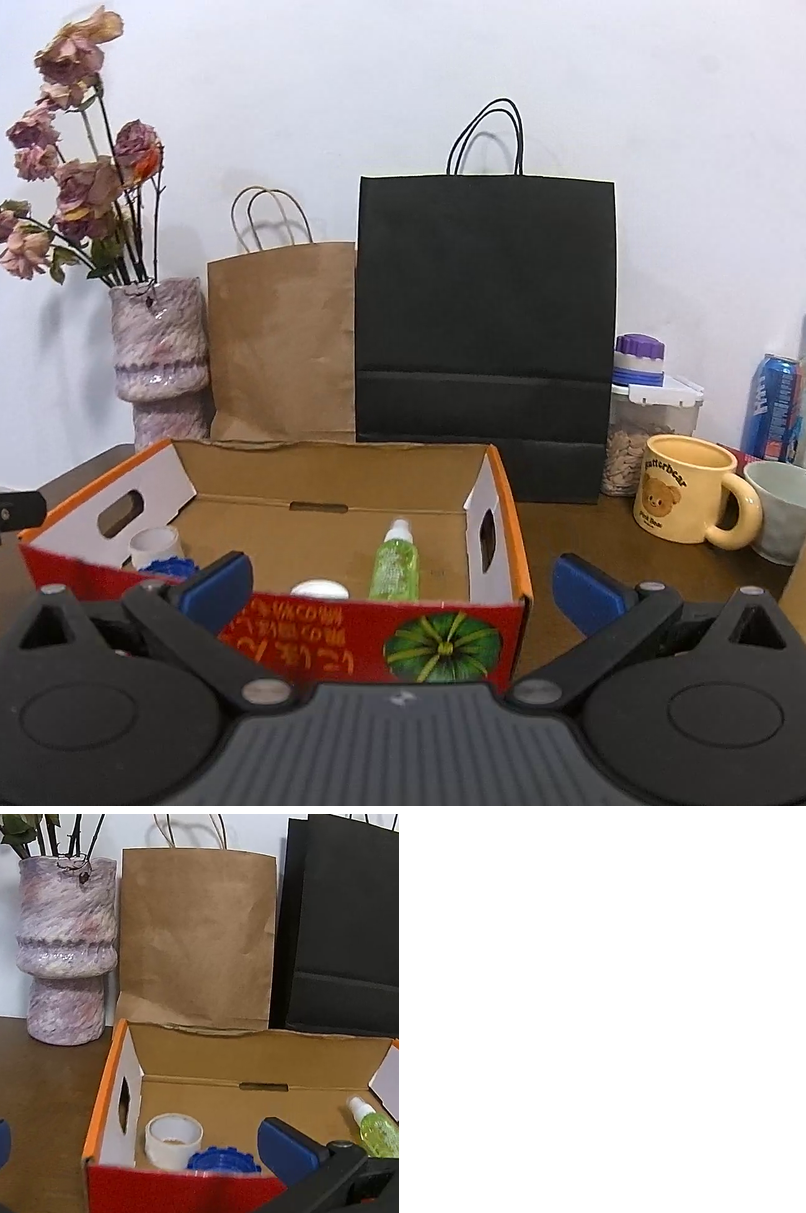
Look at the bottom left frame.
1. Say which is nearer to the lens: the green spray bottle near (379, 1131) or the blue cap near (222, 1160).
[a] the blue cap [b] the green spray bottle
[a] the blue cap
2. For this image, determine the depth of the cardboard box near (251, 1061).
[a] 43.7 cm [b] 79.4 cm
[a] 43.7 cm
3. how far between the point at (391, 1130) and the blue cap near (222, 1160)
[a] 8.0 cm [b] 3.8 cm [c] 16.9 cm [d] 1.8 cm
[c] 16.9 cm
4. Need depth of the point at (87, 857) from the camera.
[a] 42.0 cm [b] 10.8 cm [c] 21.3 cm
[a] 42.0 cm
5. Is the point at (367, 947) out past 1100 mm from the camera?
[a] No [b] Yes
[a] No
